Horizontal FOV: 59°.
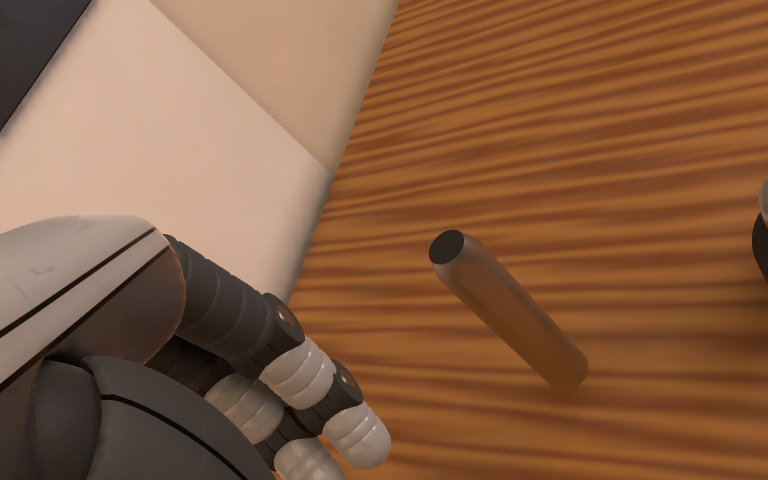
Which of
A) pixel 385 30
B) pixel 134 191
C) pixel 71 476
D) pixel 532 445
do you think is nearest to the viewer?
pixel 71 476

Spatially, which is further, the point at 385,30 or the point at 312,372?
the point at 385,30

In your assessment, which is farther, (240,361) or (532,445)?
(532,445)

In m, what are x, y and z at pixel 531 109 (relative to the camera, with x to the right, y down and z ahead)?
(0.137, -0.121, 0.634)

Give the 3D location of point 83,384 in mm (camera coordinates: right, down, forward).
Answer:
(-36, 17, 82)

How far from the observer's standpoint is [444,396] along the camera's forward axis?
513mm

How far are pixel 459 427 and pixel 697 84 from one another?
0.322 m

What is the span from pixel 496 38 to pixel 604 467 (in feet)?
1.560

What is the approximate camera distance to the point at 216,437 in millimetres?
87

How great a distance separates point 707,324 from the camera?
16.70 inches

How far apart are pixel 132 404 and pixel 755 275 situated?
1.410 ft

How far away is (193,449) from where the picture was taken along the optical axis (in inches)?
3.28

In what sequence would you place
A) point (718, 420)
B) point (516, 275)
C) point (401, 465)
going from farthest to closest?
point (516, 275) > point (401, 465) > point (718, 420)

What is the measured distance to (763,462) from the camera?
36.5 cm

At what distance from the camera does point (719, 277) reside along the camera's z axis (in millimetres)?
436

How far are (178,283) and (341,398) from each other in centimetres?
6.7

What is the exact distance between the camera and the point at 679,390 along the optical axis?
41.2 cm

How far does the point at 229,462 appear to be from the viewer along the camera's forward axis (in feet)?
0.286

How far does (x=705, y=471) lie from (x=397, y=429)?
221 mm

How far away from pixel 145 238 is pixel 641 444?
1.207 feet

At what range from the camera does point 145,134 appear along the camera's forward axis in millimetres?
611

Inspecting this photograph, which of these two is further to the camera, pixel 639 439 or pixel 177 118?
pixel 177 118

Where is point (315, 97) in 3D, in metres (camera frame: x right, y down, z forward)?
(-0.084, -0.175, 0.837)
